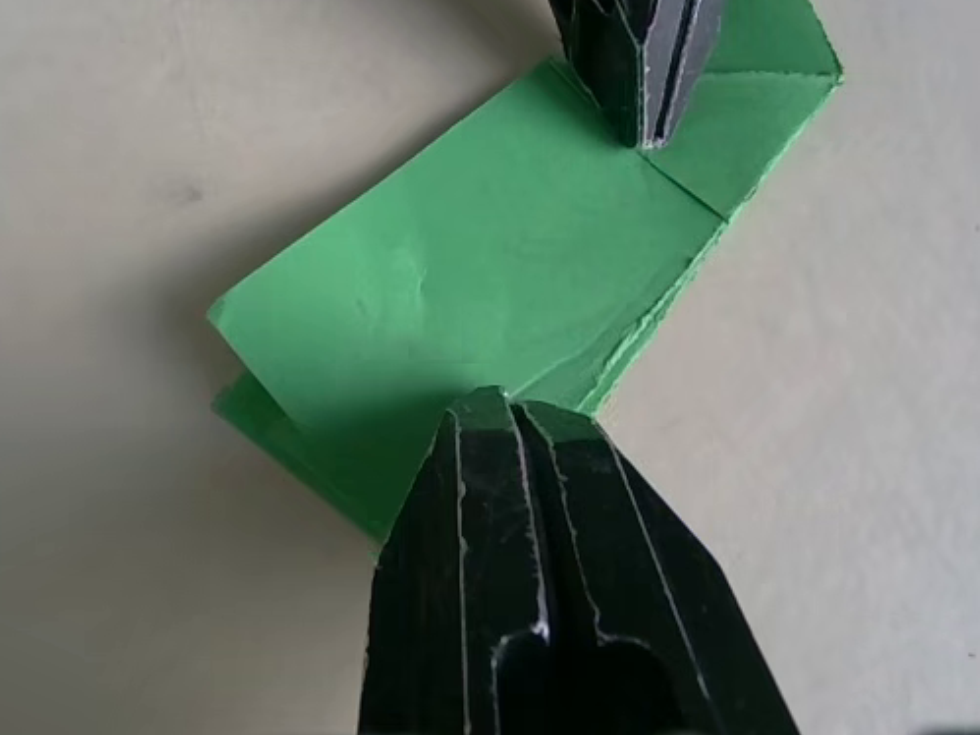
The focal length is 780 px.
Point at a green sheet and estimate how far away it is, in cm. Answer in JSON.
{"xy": [525, 254], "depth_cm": 11.6}
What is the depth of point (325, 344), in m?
0.10
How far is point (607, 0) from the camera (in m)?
0.12
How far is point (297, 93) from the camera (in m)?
0.11
